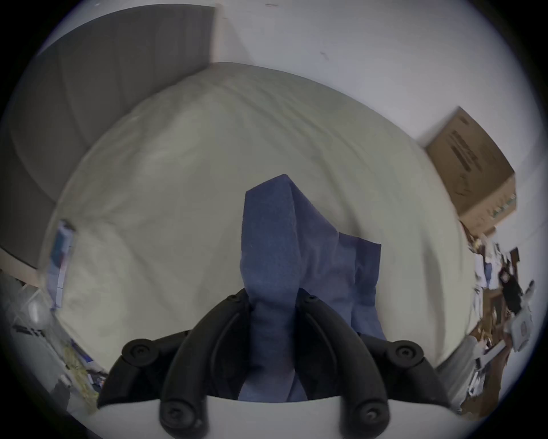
Estimate depth: the surface at (x=314, y=304). No need to be exact. Answer in a sentence.
Answer: I'd say 9cm.
how far away is the surface at (x=416, y=250) from the camera in this shot
No need to be exact. Tell me briefly.
Answer: Roughly 28cm.
So which is further, the surface at (x=393, y=266) or the surface at (x=171, y=285)? Tell me briefly.
Answer: The surface at (x=393, y=266), by depth.
Say the depth of the surface at (x=213, y=214). No need to be exact. Answer in a sentence.
Answer: The depth is 21cm.
What distance is the surface at (x=391, y=321) from the camera at? No need to be exact. Answer in a sentence.
Answer: Its depth is about 19cm.
The surface at (x=221, y=179) — depth? No need to be exact. Tell me briefly.
Answer: Around 24cm.
